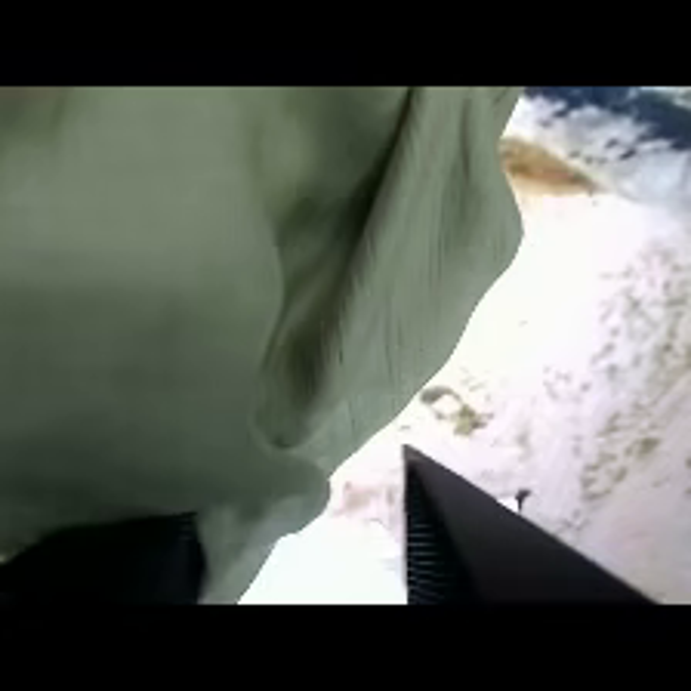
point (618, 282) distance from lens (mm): 190
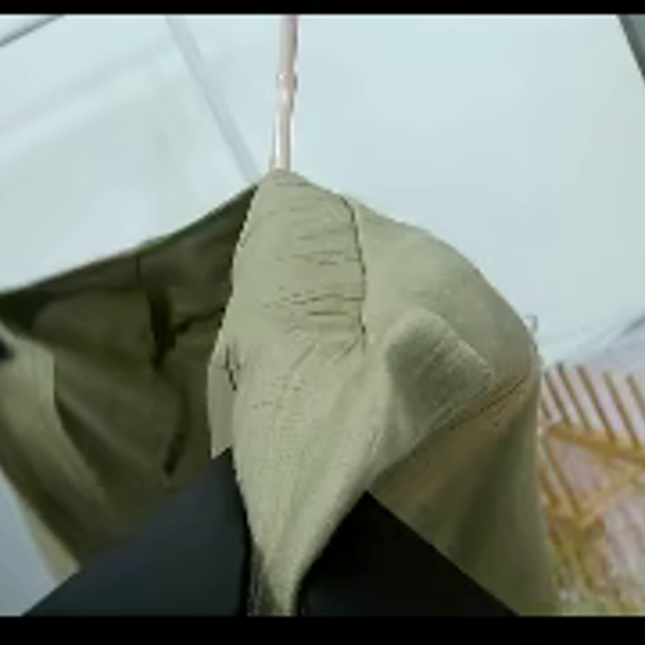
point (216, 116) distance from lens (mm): 1120
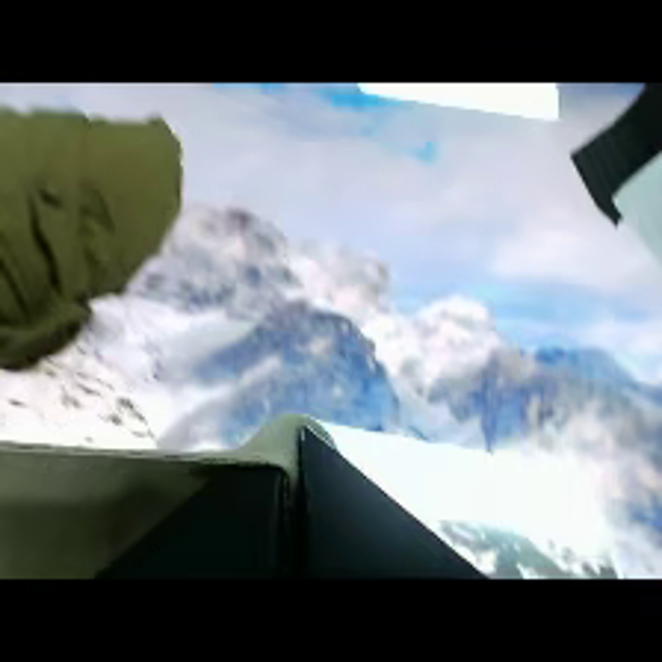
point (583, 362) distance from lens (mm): 744
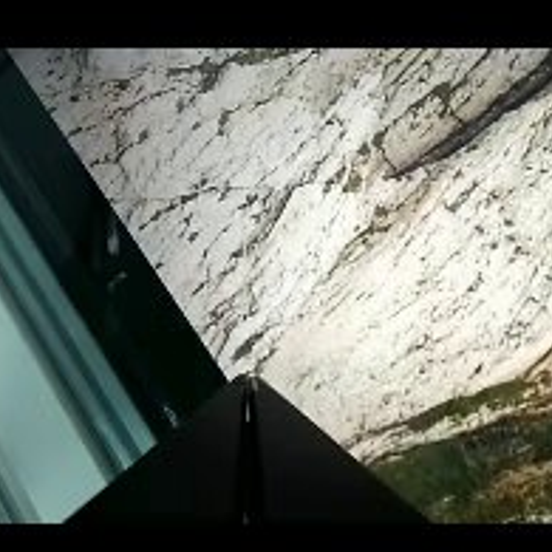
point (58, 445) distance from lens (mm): 460
